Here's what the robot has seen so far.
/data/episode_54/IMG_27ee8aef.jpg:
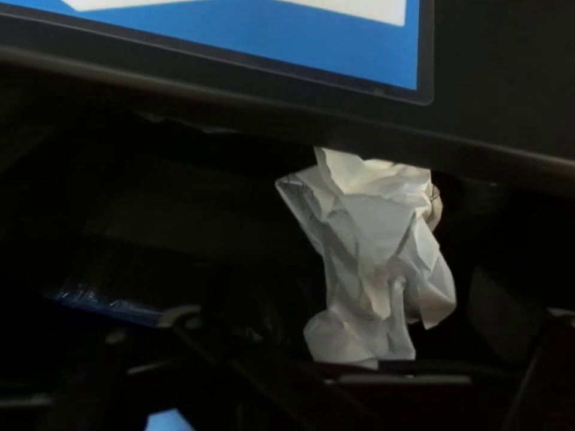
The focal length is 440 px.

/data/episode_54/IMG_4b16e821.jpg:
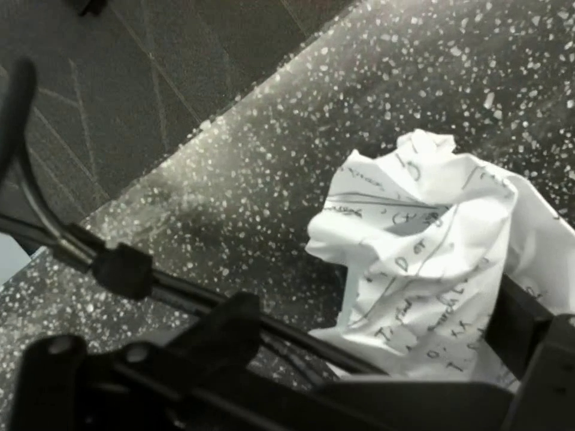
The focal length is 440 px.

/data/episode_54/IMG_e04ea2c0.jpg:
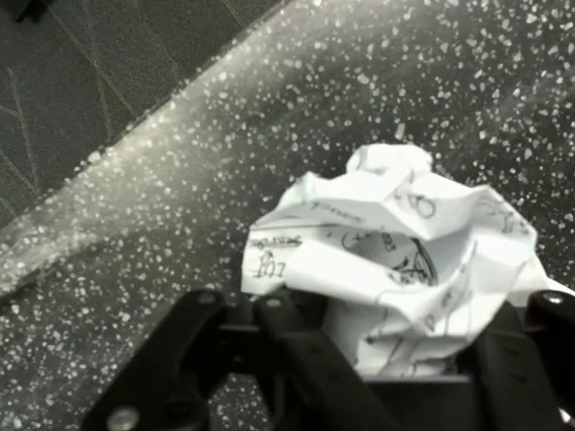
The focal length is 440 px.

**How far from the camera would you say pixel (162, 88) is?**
0.951 m

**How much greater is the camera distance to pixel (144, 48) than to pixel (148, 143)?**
0.779 m

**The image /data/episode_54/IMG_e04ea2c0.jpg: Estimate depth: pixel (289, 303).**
0.119 m

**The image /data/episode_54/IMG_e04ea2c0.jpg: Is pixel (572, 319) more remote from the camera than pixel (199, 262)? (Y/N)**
N

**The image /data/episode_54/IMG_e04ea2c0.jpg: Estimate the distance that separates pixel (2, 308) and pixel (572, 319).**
0.189 m

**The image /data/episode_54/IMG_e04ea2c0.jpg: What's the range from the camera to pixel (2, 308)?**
0.166 m

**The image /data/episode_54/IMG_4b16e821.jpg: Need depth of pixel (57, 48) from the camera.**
0.992 m

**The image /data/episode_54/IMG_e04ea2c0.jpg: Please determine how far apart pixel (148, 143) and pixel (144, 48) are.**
0.884 m

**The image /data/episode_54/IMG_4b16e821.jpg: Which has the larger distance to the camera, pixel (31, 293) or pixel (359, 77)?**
Pixel (31, 293)

